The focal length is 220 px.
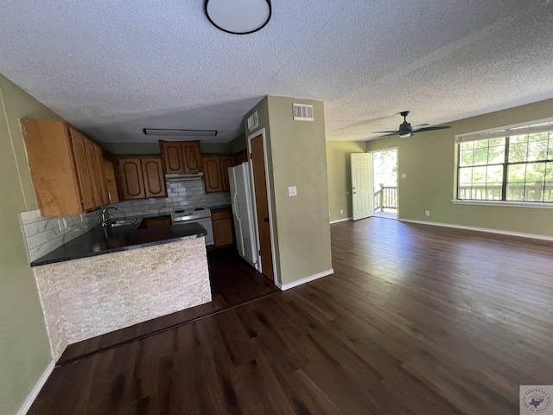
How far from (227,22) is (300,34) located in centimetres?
50

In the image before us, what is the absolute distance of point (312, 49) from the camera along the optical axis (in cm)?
165

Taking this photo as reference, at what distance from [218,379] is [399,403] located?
1214mm

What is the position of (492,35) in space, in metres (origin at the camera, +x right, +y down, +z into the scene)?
(1.70, -1.34, 1.69)

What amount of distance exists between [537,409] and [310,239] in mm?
2121

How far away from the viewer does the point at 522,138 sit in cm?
403

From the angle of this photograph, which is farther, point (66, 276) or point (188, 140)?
point (188, 140)

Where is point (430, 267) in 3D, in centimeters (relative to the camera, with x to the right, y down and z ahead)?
(223, 87, 311)

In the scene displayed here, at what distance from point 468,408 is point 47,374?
296 centimetres

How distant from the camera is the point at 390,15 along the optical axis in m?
1.36

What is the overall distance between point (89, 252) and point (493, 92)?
17.2ft

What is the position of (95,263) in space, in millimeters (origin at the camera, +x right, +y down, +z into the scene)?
(-1737, 535, 2064)

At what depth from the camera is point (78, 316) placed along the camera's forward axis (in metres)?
2.06

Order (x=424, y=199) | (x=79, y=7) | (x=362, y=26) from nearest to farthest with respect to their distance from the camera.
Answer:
1. (x=79, y=7)
2. (x=362, y=26)
3. (x=424, y=199)

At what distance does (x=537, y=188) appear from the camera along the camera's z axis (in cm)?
394

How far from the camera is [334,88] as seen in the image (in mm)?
2426

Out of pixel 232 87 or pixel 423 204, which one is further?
pixel 423 204

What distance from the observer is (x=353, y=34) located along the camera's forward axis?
1.50m

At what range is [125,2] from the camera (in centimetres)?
110

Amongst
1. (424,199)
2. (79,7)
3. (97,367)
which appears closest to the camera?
(79,7)

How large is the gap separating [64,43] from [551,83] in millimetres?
5198

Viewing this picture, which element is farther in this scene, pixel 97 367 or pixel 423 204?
pixel 423 204

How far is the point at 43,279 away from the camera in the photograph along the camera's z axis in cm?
184
